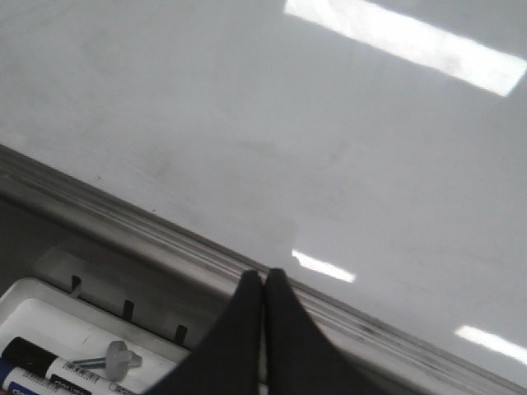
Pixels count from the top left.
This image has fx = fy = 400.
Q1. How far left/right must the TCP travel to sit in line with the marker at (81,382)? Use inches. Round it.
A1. Left 5 in

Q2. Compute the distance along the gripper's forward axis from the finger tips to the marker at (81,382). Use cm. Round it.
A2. 11 cm

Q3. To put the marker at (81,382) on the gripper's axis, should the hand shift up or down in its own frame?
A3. Down

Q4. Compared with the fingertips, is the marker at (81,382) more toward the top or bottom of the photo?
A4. Bottom

